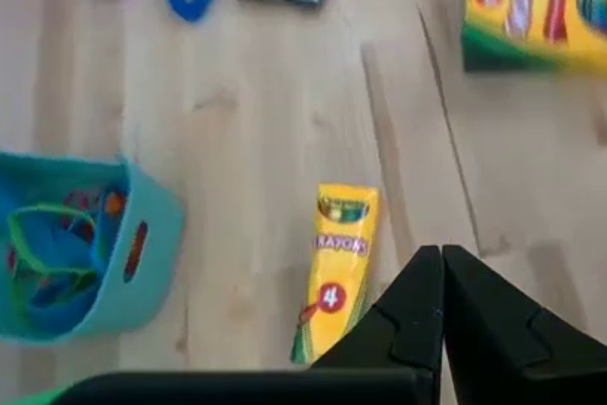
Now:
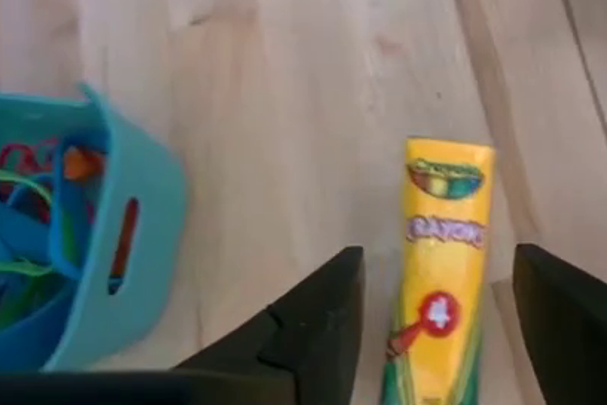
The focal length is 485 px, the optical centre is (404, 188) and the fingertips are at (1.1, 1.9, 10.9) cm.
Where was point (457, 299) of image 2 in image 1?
[344, 288]
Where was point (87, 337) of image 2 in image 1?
[108, 310]
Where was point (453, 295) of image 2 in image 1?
[341, 285]
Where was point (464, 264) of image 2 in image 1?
[351, 265]
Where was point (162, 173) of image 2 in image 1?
[165, 206]
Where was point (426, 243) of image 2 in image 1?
[325, 251]
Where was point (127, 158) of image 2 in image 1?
[140, 196]
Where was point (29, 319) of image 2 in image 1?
[73, 299]
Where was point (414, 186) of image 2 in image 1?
[320, 214]
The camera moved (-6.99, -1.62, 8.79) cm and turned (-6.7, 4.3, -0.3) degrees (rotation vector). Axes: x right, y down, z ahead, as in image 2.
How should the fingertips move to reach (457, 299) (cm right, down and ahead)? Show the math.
Same point in image 1: (344, 288)
Lens distortion: small
Without the rotation = (344, 288) rotated by (6.7, -4.3, 0.3) degrees = (308, 230)
Disparity in x = 308 - 457 = -149 px
Pixels from centre = 308 - 404 = -96 px
Depth = (focal length * move right - pixels from centre * move ahead) / disparity = (485 * (-6.99) - (-96) * 8.79) / (-149) = (-3390.15 - (-843.84)) / (-149) = -2546.31 / (-149) = 17.1 cm
Right of the camera = (x - centre x) * depth / focal length = (457 - 404) * 17.1 / 485 = 1.9 cm
Down from the camera = (y - centre y) * depth / focal length = (299 - 188) * 17.1 / 485 = 3.9 cm
From the fingertips = (right, down, depth) - fingertips = (1.9, 3.9, 17.1) - (1.1, 1.9, 10.9) = (0.8, 2.0, 6.2) cm
Would closing now pinch that exact spot? no
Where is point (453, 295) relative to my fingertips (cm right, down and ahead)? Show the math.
Same point in image 1: (341, 285)
Lens distortion: small
Without the rotation = (341, 285) rotated by (6.7, -4.3, 0.3) degrees = (304, 228)
Disparity in x = 304 - 453 = -149 px
Pixels from centre = 304 - 404 = -100 px
Depth = (focal length * move right - pixels from centre * move ahead) / disparity = (485 * (-6.99) - (-100) * 8.79) / (-149) = (-3390.15 - (-879)) / (-149) = -2511.15 / (-149) = 16.9 cm
Right of the camera = (x - centre x) * depth / focal length = (453 - 404) * 16.9 / 485 = 1.7 cm
Down from the camera = (y - centre y) * depth / focal length = (295 - 188) * 16.9 / 485 = 3.7 cm
From the fingertips = (right, down, depth) - fingertips = (1.7, 3.7, 16.9) - (1.1, 1.9, 10.9) = (0.6, 1.8, 6.0) cm
Would closing now pinch that exact spot? no
